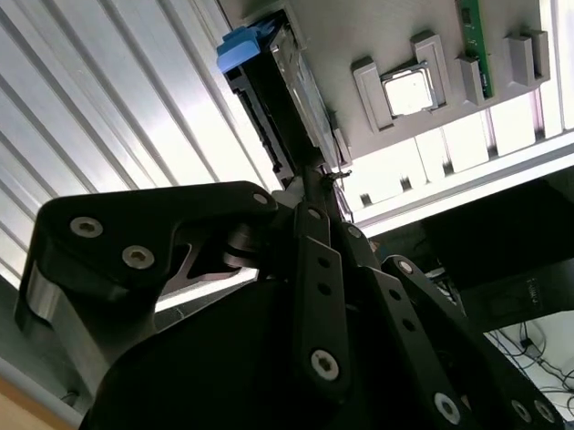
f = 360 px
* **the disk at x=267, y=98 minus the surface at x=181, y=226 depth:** 5.8 centimeters
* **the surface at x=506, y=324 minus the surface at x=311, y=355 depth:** 103.1 centimeters
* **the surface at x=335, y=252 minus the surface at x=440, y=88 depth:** -17.9 centimeters
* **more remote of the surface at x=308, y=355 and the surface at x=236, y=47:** the surface at x=236, y=47
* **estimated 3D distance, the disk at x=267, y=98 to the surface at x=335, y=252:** 8.0 centimeters
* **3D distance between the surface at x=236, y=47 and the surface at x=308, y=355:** 11.0 centimeters
